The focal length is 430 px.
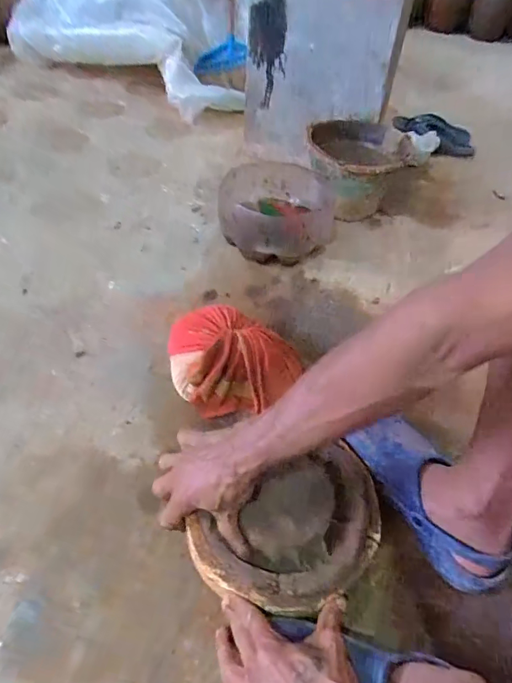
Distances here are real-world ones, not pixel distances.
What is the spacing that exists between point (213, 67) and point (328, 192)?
0.833 meters

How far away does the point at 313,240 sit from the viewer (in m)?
0.905

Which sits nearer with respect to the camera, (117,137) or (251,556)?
(251,556)

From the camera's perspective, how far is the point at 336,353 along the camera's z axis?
385 millimetres

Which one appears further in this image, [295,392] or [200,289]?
[200,289]

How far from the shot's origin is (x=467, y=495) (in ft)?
1.541

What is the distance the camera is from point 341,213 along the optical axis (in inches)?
42.01

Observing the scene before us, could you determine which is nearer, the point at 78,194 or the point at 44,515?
the point at 44,515

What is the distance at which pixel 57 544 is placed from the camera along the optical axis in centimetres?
51.9

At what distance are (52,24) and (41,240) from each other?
1.131 meters

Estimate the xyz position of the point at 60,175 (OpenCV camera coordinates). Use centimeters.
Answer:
(-49.9, -42.6, 110.2)

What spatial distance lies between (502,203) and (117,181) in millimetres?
1032

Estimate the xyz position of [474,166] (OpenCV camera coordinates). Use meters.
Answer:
(0.682, -0.546, 1.346)

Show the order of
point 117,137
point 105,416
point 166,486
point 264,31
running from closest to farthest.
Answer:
point 166,486 < point 105,416 < point 264,31 < point 117,137

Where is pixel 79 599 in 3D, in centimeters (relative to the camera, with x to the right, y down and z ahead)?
(-19.8, 29.0, 48.4)

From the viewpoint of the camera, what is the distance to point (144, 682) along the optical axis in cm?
43.8

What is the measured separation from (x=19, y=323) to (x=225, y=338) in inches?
15.29

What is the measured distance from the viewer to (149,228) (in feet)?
3.249

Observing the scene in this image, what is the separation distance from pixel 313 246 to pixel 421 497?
561mm

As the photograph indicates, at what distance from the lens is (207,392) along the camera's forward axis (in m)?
0.627

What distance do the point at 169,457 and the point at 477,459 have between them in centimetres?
35.4

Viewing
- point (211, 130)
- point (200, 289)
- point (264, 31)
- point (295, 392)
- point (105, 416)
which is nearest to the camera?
point (295, 392)

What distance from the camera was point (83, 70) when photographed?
1.673 metres
